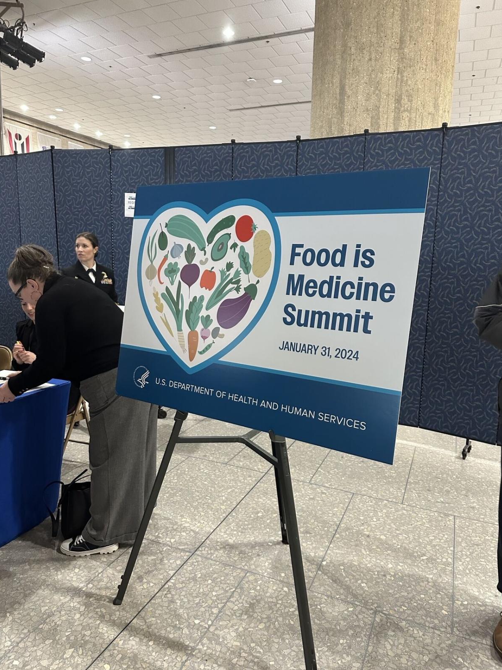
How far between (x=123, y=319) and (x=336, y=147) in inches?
89.6

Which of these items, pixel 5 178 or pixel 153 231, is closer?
pixel 153 231

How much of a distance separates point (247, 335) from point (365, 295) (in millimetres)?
388

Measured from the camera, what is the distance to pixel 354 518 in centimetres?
238

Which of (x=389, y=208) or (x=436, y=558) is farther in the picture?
(x=436, y=558)

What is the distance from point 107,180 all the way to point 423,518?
377 cm

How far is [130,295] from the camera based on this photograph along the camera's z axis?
1654 millimetres

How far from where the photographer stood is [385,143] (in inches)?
124

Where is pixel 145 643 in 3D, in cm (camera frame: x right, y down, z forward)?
(-38, 111, 160)

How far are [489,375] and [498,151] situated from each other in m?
1.48

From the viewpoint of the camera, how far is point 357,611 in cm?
176

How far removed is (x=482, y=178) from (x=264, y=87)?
6881 millimetres

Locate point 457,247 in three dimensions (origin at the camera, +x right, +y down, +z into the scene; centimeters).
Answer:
(142, -60, 304)

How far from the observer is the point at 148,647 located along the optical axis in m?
1.58

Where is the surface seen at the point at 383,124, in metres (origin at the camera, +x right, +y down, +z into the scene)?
(1.03, -1.63, 3.43)

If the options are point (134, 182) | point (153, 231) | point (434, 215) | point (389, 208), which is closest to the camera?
point (389, 208)

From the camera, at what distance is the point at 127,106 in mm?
9814

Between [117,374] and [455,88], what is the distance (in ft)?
29.7

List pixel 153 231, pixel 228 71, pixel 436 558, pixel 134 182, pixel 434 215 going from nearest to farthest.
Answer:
pixel 153 231, pixel 436 558, pixel 434 215, pixel 134 182, pixel 228 71

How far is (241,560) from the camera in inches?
80.0

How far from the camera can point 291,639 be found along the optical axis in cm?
163

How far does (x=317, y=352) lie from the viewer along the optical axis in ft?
4.11

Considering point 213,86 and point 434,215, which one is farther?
point 213,86
